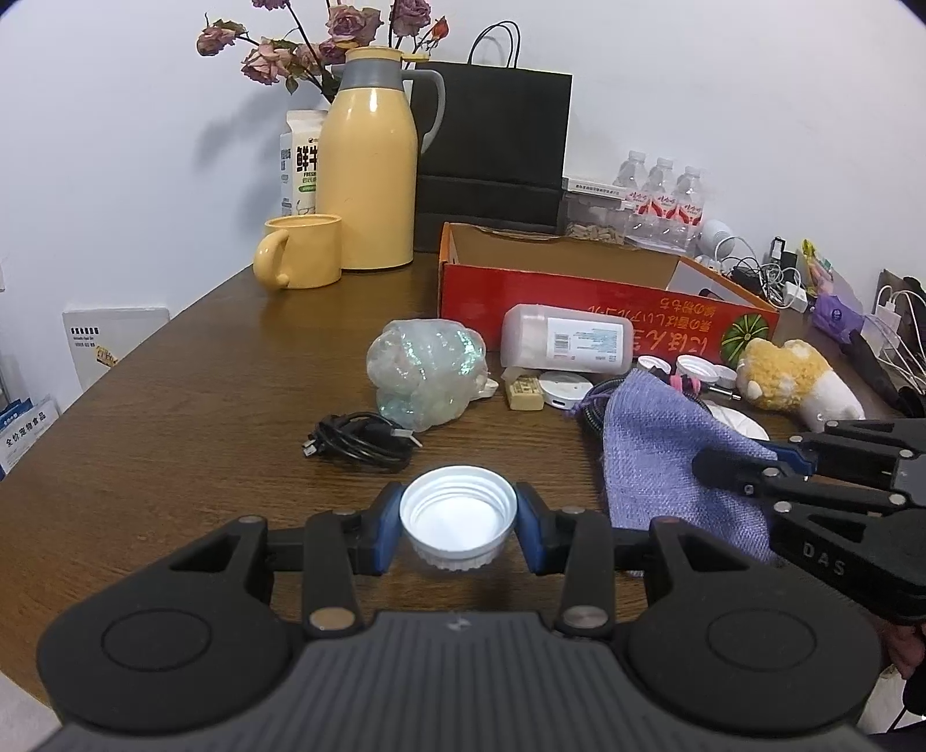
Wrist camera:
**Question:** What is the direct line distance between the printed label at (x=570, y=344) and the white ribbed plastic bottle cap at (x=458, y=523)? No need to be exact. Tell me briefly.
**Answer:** Close to 0.17 m.

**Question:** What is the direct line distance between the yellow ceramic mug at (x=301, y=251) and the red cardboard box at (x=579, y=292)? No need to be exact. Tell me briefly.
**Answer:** Close to 0.31 m.

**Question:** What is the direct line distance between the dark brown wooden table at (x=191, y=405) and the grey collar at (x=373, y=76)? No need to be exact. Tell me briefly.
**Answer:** Close to 0.46 m.

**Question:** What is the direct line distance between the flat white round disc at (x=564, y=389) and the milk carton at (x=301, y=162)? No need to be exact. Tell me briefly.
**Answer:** Close to 0.52 m.

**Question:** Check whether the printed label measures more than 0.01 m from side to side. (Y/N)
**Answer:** Y

